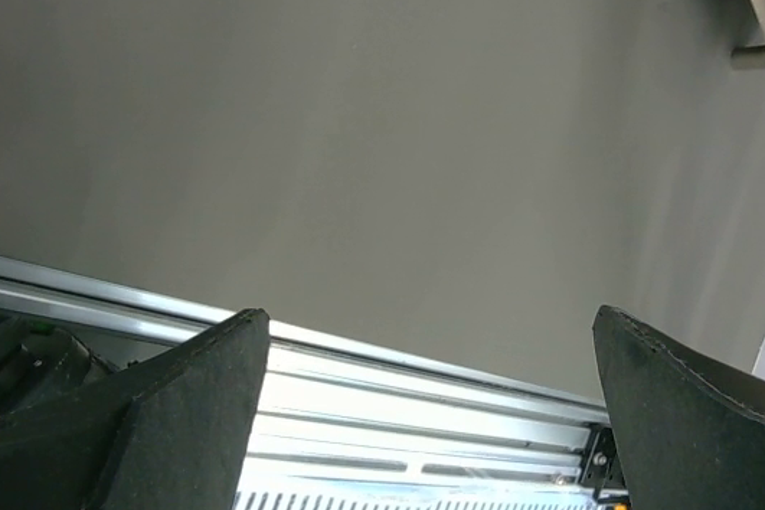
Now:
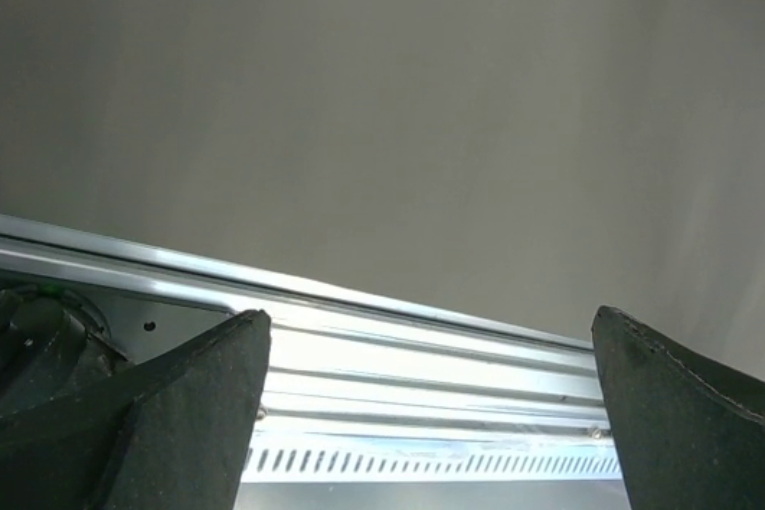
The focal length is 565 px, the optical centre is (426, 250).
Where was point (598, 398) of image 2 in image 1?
[561, 443]
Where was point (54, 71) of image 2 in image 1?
[60, 125]
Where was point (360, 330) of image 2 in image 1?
[333, 373]
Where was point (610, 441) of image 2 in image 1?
[573, 488]
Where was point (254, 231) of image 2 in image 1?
[235, 275]
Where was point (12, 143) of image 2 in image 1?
[15, 189]
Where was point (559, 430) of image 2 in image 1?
[524, 475]
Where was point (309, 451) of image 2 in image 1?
[280, 494]
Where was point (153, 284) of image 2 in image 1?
[137, 325]
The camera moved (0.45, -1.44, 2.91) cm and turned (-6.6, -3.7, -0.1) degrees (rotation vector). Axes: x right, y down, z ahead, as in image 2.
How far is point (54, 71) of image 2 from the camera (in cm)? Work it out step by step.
Match in image 1: (60, 125)
Lens distortion: small
With the camera's turn undone = (60, 125) rotated by (6.6, 3.7, 0.1) degrees = (99, 60)
Disparity in x = 99 - 54 = 45 px
Pixels from centre = 99 - 426 = -327 px
Depth = (focal length * move right - pixels from centre * move ahead) / disparity = (565 * 0.45 - (-327) * 2.91) / 45 = (254.25 - (-951.57)) / 45 = 1205.82 / 45 = 26.8 cm
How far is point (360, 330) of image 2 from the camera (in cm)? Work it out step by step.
Match in image 1: (333, 373)
Lens distortion: small
With the camera's turn undone = (333, 373) rotated by (6.6, 3.7, 0.1) degrees = (371, 305)
Disparity in y = 305 - 330 = -25 px
Pixels from centre = 305 - 250 = 55 px
Depth = (focal length * move down - pixels from centre * move ahead) / disparity = (565 * (-1.44) - 55 * 2.91) / (-25) = (-813.6 - 160.05) / (-25) = -973.65 / (-25) = 38.9 cm
